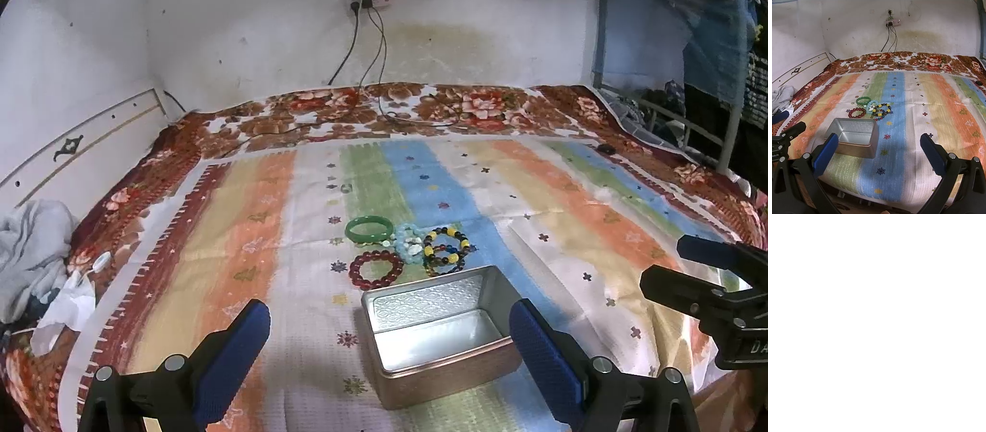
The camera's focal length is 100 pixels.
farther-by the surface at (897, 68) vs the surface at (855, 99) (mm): 298
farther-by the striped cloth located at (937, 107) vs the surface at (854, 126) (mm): 67
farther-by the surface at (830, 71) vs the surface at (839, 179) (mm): 814
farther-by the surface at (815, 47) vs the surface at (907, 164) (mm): 761
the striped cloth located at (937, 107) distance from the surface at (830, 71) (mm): 1122
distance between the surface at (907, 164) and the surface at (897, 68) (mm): 758
